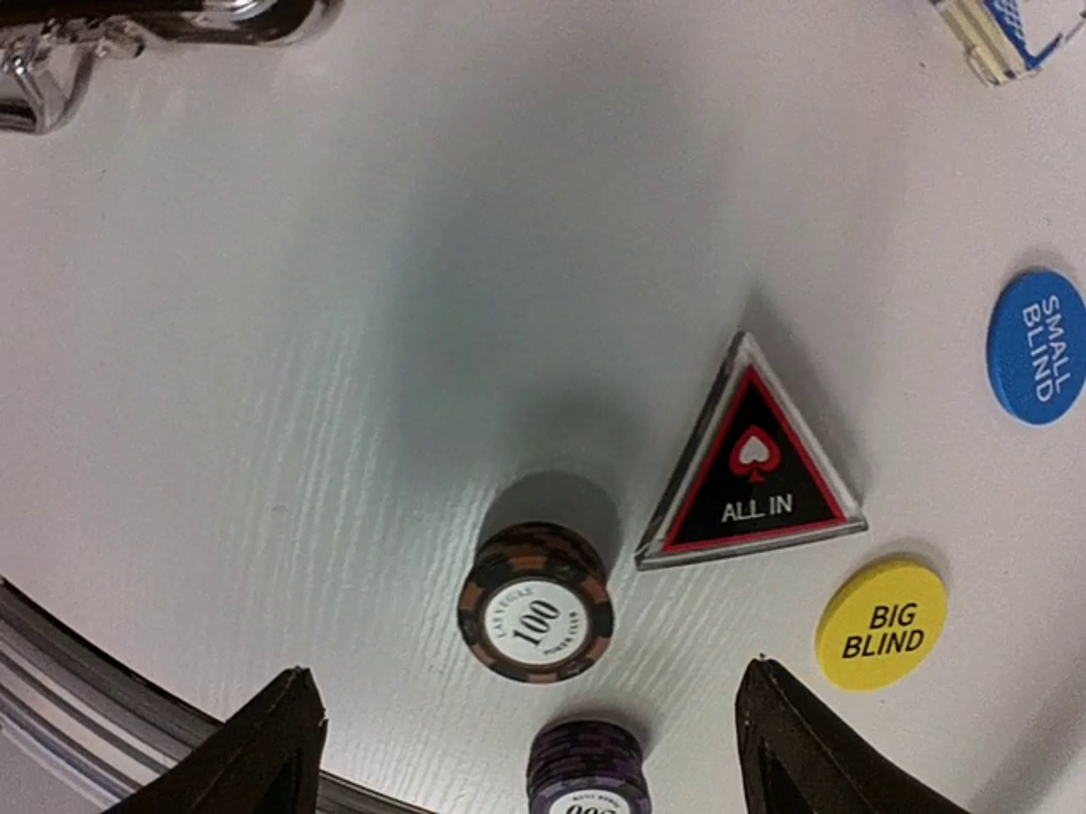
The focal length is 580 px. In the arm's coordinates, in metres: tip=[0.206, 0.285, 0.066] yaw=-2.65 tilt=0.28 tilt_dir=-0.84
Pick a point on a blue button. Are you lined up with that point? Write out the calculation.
Blue button: at (1037, 346)
Spot straight below the gripper: (540, 585)
Gap right in the picture ≈ 0.161 m
Gap up in the picture ≈ 0.060 m
Picture right, in the arm's axes = (cos(yaw), sin(yaw)) = (cos(-2.65), sin(-2.65)) = (-0.882, -0.472)
Picture up, in the arm's axes = (-sin(yaw), cos(yaw)) = (0.472, -0.882)
Move = gap right × picture right + gap up × picture up = 0.161 × (-0.882, -0.472) + 0.060 × (0.472, -0.882) = (-0.114, -0.129) m
Goal = tip + move = (0.206, 0.285) + (-0.114, -0.129) = (0.092, 0.156) m
Length of the move = √((-0.114)² + (-0.129)²) = 0.172 m
Lined up (within 0.02 m)? 0.172 ≥ 0.02, so no
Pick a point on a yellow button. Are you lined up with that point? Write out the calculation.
Yellow button: at (879, 624)
Spot straight below the gripper: (540, 585)
Gap right in the picture ≈ 0.111 m
Gap up in the picture ≈ -0.032 m
Picture right, in the arm's axes = (cos(yaw), sin(yaw)) = (cos(-2.65), sin(-2.65)) = (-0.882, -0.472)
Picture up, in the arm's axes = (-sin(yaw), cos(yaw)) = (0.472, -0.882)
Move = gap right × picture right + gap up × picture up = 0.111 × (-0.882, -0.472) + (-0.032) × (0.472, -0.882) = (-0.113, -0.024) m
Goal = tip + move = (0.206, 0.285) + (-0.113, -0.024) = (0.093, 0.261) m
Length of the move = √((-0.113)² + (-0.024)²) = 0.116 m
Lined up (within 0.02 m)? 0.116 ≥ 0.02, so no
